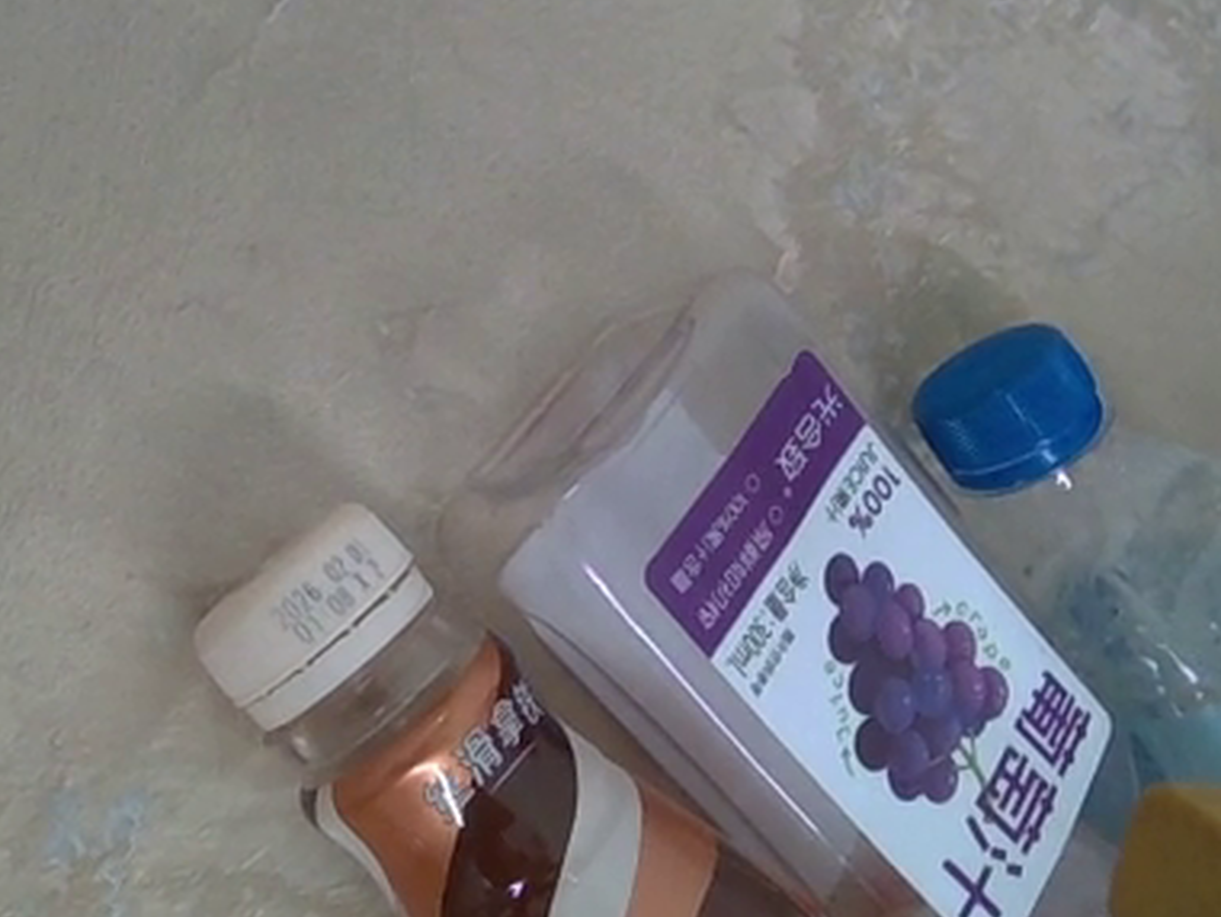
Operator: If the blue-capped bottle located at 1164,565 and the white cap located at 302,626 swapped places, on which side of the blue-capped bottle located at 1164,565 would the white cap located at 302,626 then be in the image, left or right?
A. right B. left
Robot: A.
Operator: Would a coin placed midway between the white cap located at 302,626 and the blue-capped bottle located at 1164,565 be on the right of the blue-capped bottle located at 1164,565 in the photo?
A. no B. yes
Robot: A.
